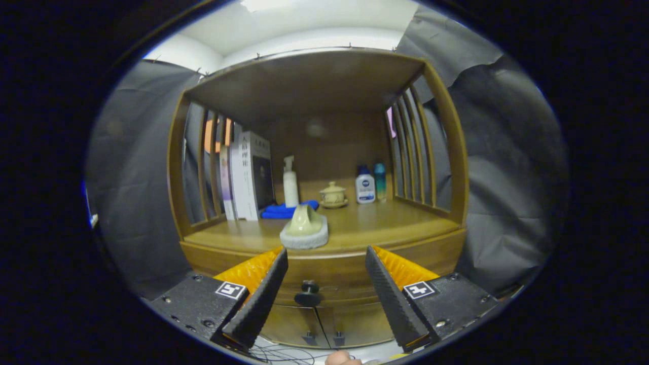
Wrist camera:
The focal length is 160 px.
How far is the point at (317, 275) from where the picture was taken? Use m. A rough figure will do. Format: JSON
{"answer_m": 0.20}

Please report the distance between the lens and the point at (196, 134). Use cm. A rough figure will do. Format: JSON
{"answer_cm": 80}

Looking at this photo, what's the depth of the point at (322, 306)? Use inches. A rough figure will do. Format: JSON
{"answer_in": 8}

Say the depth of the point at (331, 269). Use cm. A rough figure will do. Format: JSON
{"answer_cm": 20}

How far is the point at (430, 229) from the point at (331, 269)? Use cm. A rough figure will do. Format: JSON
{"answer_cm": 17}

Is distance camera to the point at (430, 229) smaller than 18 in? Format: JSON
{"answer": true}

